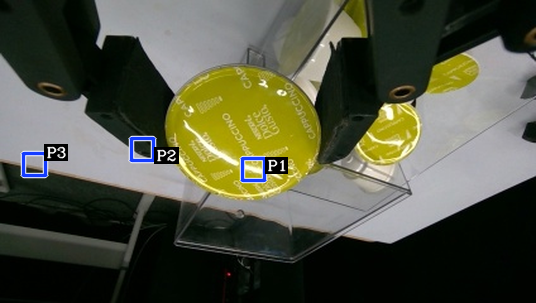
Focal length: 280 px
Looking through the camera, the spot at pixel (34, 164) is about 36.5 cm away.
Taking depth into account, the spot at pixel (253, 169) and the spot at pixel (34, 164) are 41.4 cm apart.
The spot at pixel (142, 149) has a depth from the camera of 8.3 cm.
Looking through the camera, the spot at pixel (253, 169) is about 8.8 cm away.
